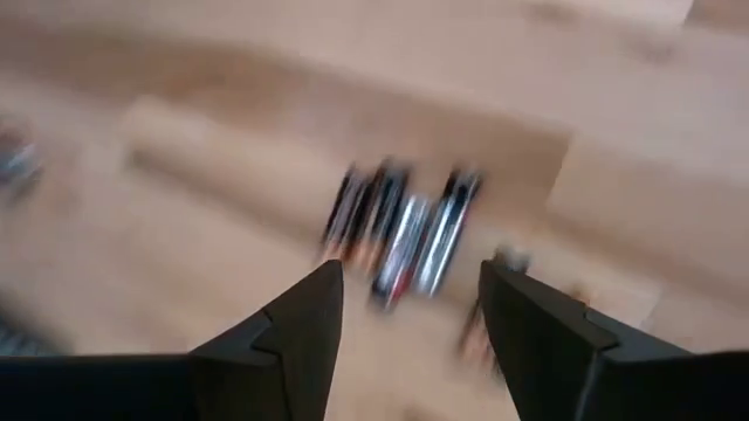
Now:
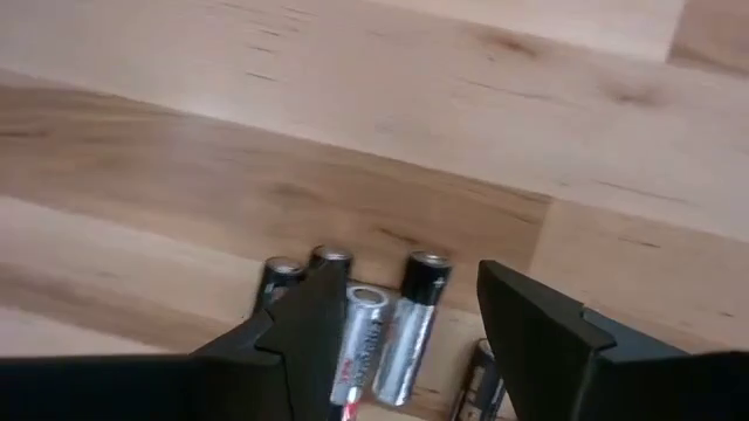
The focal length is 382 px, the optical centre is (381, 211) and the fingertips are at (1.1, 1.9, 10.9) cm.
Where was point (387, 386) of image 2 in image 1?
[423, 276]
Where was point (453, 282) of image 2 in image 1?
[483, 197]
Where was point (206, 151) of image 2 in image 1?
[322, 88]
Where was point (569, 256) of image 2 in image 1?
[584, 187]
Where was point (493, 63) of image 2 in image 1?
[537, 28]
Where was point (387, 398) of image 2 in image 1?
[423, 286]
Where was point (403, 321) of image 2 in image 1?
[437, 226]
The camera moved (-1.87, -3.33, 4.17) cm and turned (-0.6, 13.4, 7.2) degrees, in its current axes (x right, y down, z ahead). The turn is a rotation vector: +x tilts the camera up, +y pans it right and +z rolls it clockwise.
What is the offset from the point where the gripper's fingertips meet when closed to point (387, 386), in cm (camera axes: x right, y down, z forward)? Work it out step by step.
Match in image 1: (423, 276)
Lens distortion: small
Corrected for the turn = (423, 276) rotated by (0.6, -13.4, -7.2) degrees = (341, 272)
Parallax in y = 272 − 386 = -114 px
Pixels from centre = 272 − 211 = 61 px
Depth = (focal length × move down − pixels from centre × move ahead) / parallax = (382 × (-3.33) − 61 × 4.17) / (-114) = (-1272.06 − 254.37) / (-114) = -1526.43 / (-114) = 13.4 cm
Right of the camera = (x − centre x) × depth / focal length = (387 − 381) × 13.4 / 382 = 0.2 cm
Down from the camera = (y − centre y) × depth / focal length = (386 − 211) × 13.4 / 382 = 6.1 cm
Offset = (right, down, depth) − fingertips = (0.2, 6.1, 13.4) − (1.1, 1.9, 10.9) = (-0.9, 4.2, 2.5) cm
Would closing now pinch that exact spot? no
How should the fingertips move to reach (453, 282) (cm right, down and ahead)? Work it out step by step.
Match in image 1: (483, 197)
Lens distortion: small
Corrected for the turn = (483, 197) rotated by (0.6, -13.4, -7.2) degrees = (389, 187)
Parallax in y = 187 − 282 = -95 px
Pixels from centre = 187 − 211 = -24 px
Depth = (focal length × move down − pixels from centre × move ahead) / parallax = (382 × (-3.33) − (-24) × 4.17) / (-95) = (-1272.06 − (-100.08)) / (-95) = -1171.98 / (-95) = 12.3 cm
Right of the camera = (x − centre x) × depth / focal length = (453 − 381) × 12.3 / 382 = 2.3 cm
Down from the camera = (y − centre y) × depth / focal length = (282 − 211) × 12.3 / 382 = 2.3 cm
Offset = (right, down, depth) − fingertips = (2.3, 2.3, 12.3) − (1.1, 1.9, 10.9) = (1.2, 0.4, 1.4) cm
Would closing now pinch that exact spot? maybe
